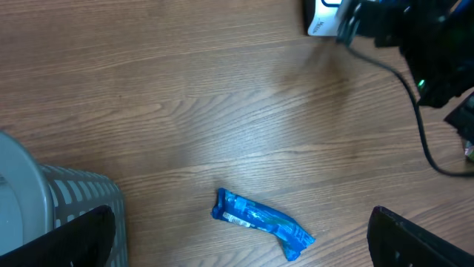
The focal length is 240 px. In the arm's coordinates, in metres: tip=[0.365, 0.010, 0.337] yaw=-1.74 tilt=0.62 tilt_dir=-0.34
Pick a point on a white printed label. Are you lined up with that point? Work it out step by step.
White printed label: pixel (232, 219)
Where the gripper would land, going straight down: (214, 181)
Offset right in the picture: about 0.032 m
Offset up in the picture: about -0.061 m
Picture right, in the arm's axes = (cos(yaw), sin(yaw)) = (cos(-1.74), sin(-1.74)) = (-0.168, -0.986)
Picture up, in the arm's axes = (-sin(yaw), cos(yaw)) = (0.986, -0.168)
Move = offset right * picture right + offset up * picture up = 0.032 * (-0.168, -0.986) + (-0.061) * (0.986, -0.168) = (-0.066, -0.021) m
Goal = tip + move = (0.365, 0.010) + (-0.066, -0.021) = (0.299, -0.011) m
Distance to move = sqrt((-0.066)^2 + (-0.021)^2) = 0.069 m
Lined up (within 0.02 m)? 0.069 >= 0.02, so no
